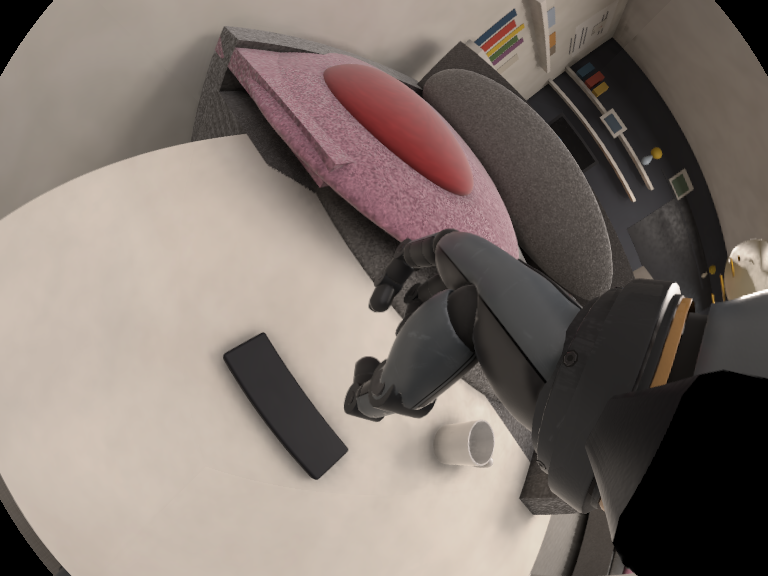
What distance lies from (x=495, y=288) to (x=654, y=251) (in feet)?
12.940

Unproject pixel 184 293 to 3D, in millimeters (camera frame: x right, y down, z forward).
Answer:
(-240, 7, 255)

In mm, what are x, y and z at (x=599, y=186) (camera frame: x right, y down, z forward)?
(2581, -1216, 2257)

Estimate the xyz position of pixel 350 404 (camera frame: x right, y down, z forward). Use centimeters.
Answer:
(-1.8, 6.1, 12.9)

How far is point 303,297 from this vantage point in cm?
35.9

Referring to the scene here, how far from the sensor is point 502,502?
0.400 m

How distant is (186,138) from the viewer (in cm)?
59.2

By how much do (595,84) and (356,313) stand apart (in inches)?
135.22

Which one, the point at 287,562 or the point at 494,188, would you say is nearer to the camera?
the point at 287,562

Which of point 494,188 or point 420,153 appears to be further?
point 494,188

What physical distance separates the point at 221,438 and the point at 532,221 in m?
1.051

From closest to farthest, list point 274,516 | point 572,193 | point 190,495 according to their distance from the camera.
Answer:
1. point 190,495
2. point 274,516
3. point 572,193

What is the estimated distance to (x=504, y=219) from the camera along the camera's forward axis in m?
0.653

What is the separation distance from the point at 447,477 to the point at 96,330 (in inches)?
21.41

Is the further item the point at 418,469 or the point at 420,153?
the point at 420,153

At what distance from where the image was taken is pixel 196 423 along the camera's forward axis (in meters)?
0.205

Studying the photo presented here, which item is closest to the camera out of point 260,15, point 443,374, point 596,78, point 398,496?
point 443,374

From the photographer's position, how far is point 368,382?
0.405 feet

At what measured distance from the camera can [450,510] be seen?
12.98 inches

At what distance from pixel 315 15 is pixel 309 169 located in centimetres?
64.0

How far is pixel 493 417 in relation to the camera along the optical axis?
496 millimetres

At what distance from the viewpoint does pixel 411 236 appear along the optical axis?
0.392 meters

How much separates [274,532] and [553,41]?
282.8cm
